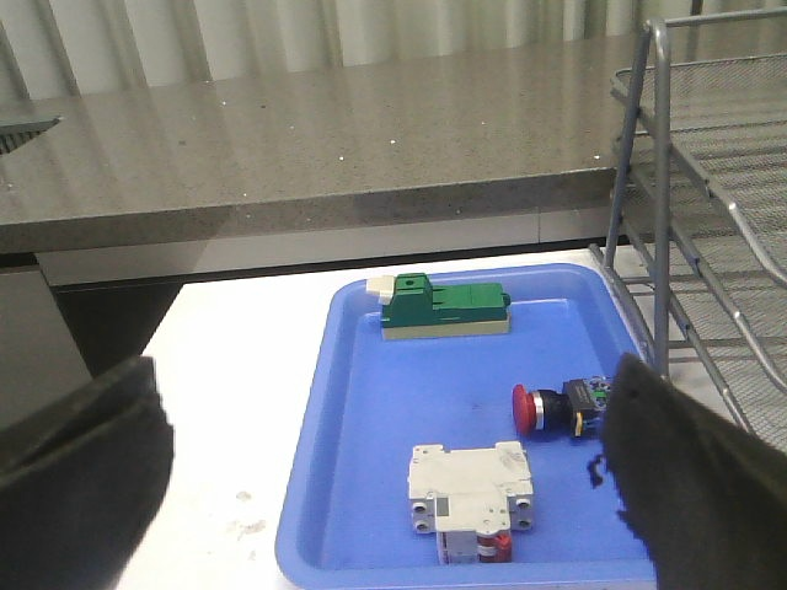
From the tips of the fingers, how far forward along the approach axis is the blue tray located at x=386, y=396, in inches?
13.1
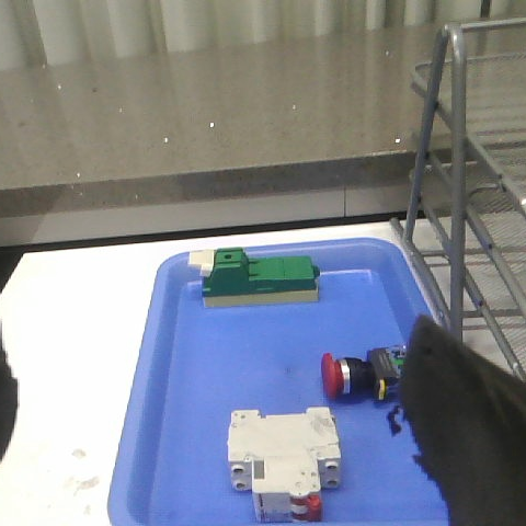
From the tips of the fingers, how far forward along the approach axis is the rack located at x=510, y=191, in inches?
9.0
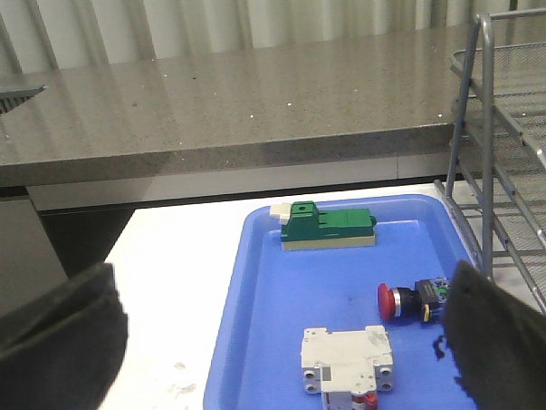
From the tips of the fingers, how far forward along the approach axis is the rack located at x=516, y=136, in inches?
10.3
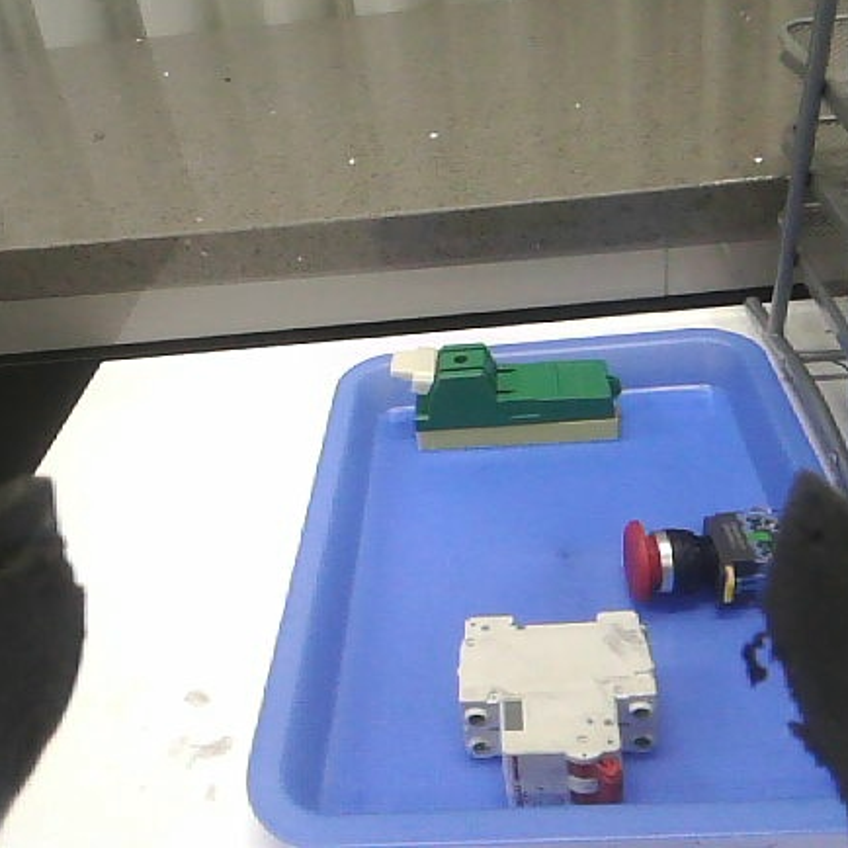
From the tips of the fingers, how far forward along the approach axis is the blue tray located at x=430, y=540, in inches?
13.1
